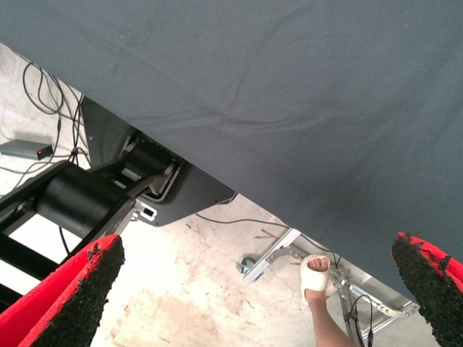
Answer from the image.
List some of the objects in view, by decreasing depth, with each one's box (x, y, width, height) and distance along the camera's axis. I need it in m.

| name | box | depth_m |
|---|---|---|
| caster wheel | [236, 257, 20, 18] | 1.449 |
| black power adapter | [0, 140, 53, 20] | 1.150 |

